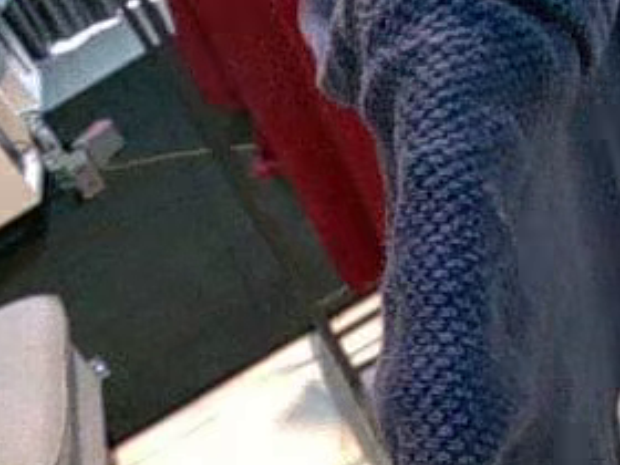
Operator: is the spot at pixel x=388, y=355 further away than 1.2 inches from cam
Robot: Yep.
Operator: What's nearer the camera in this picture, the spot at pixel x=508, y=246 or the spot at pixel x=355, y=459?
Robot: The spot at pixel x=508, y=246.
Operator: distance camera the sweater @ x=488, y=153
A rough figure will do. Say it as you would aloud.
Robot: Three inches.
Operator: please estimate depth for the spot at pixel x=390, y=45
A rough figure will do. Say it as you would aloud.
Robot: Three inches.
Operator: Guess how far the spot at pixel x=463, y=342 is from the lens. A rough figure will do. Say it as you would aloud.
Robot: Three inches.
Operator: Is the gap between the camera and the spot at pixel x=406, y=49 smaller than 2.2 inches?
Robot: Nope.
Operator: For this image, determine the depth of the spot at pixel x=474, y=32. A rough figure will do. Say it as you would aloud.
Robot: Three inches.
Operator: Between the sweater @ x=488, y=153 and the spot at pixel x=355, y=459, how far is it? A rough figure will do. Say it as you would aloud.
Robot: Forty-nine inches.
